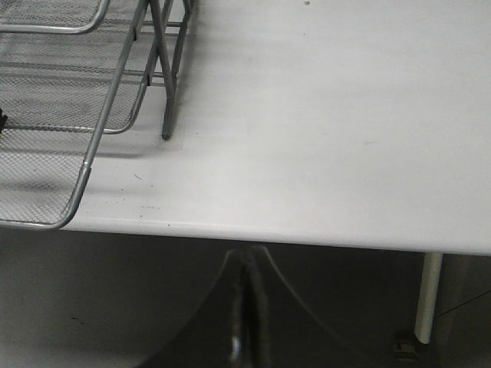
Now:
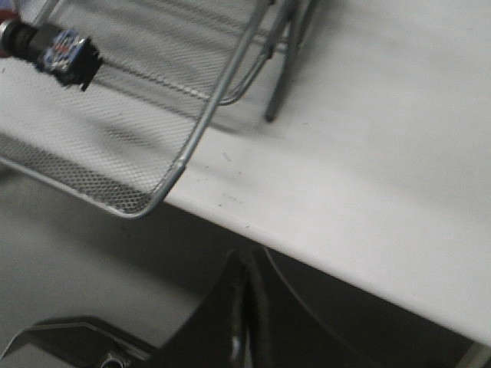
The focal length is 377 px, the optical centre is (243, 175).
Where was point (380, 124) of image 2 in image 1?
[256, 118]
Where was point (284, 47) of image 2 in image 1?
[162, 80]
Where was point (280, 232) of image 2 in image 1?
[197, 222]
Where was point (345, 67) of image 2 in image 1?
[218, 84]
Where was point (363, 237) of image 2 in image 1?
[264, 204]
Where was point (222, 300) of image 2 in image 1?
on the gripper
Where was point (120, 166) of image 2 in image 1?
[43, 212]
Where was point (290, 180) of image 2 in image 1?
[195, 179]
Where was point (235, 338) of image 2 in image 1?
on the gripper
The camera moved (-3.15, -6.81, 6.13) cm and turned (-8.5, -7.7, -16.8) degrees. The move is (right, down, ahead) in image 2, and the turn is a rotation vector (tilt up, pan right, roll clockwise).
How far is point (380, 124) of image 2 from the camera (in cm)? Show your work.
In image 1: (256, 118)
Lens distortion: small
Without the rotation = (256, 118) rotated by (8.5, 7.7, 16.8) degrees = (333, 73)
Parallax in y = 73 - 124 = -51 px
Pixels from centre = 73 - 175 = -102 px
Depth = (focal length * move down - pixels from centre * move ahead) / parallax = (377 * (-6.81) - (-102) * 6.13) / (-51) = (-2567.37 - (-625.26)) / (-51) = -1942.11 / (-51) = 38.1 cm
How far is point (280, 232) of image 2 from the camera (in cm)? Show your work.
In image 1: (197, 222)
Lens distortion: small
Without the rotation = (197, 222) rotated by (8.5, 7.7, 16.8) degrees = (244, 159)
Parallax in y = 159 - 232 = -73 px
Pixels from centre = 159 - 175 = -16 px
Depth = (focal length * move down - pixels from centre * move ahead) / parallax = (377 * (-6.81) - (-16) * 6.13) / (-73) = (-2567.37 - (-98.08)) / (-73) = -2469.29 / (-73) = 33.8 cm
